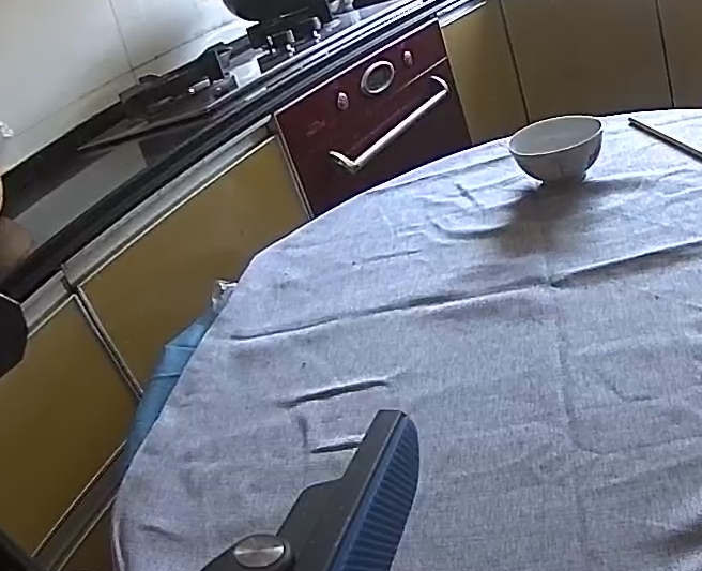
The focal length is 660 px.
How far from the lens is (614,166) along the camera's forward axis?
2.409 feet

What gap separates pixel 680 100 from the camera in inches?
59.90

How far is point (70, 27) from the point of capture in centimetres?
128.0

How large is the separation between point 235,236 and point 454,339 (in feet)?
1.601

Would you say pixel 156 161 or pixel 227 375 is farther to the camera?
pixel 156 161

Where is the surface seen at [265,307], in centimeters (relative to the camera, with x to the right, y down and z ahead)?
(-9.8, 2.6, 75.2)

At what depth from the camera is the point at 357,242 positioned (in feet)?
2.675

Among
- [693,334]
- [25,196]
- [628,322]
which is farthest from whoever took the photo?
[25,196]

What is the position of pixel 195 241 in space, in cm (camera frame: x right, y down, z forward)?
(-22.0, -5.7, 90.3)

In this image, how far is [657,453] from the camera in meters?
0.375

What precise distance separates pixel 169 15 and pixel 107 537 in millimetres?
1210

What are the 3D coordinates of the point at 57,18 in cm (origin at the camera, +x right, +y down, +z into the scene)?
(-67.6, -53.7, 125.0)

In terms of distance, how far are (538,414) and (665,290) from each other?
164 millimetres

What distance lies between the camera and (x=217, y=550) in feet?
1.514

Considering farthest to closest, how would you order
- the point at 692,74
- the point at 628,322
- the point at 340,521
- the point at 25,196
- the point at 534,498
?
the point at 692,74 → the point at 25,196 → the point at 628,322 → the point at 534,498 → the point at 340,521

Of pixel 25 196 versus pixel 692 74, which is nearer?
pixel 25 196

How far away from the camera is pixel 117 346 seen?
802 millimetres

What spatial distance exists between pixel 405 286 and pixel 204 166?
394 millimetres

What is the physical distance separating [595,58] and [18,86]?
1.426 metres

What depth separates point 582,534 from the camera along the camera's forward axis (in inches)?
13.85

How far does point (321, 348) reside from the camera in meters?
0.637

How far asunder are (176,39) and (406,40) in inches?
23.91

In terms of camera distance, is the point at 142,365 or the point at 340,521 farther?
the point at 142,365
